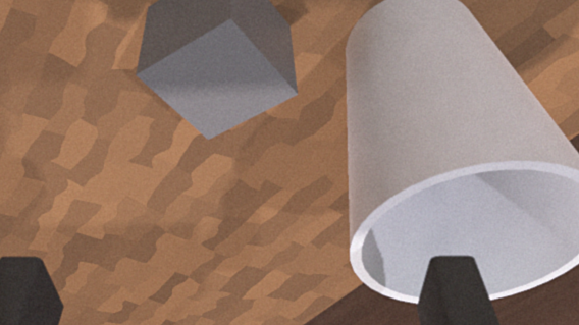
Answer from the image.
Does the end effector need a leftward or rightward shift to align with the cup?
right
Along the line the hand is pointing, how far ahead of the fingertips does the cup lie? Measure in centimetres.
approx. 3.0 cm
How far in front of the tool tip does the cube sit along the gripper's axis, ignoring sideways offset? Measure in centimetres.
approx. 6.3 cm
how much do we shift the wrist sideways to center the fingers on the cube
Measure in centimetres.
left: 0.8 cm
